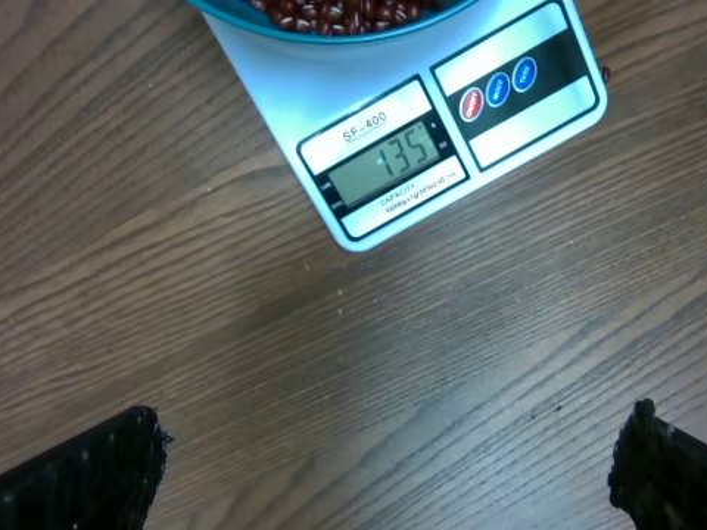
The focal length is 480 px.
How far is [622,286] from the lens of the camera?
0.832 ft

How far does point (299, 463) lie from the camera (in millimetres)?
284

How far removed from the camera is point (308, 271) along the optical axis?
26.4 centimetres

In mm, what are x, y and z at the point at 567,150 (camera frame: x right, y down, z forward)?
(114, -61, 244)

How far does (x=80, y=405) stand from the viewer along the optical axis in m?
0.287

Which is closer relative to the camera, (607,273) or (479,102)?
(479,102)

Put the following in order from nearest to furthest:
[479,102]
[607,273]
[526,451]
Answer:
[479,102]
[607,273]
[526,451]

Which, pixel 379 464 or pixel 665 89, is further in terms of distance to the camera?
pixel 379 464

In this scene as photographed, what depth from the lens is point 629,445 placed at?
0.088m

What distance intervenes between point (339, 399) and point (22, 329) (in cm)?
17.9

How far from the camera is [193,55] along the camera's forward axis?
0.250 m

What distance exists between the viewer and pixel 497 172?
23.4 cm

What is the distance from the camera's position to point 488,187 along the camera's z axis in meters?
0.250

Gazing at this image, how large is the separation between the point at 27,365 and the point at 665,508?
12.38 inches

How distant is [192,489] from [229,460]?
0.098 ft

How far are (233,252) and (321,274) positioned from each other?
0.160 ft

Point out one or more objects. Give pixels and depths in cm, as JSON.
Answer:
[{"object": "white kitchen scale", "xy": [411, 155], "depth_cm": 23.3}]

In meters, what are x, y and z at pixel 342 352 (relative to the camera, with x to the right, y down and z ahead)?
(-0.006, 0.049, 0.271)
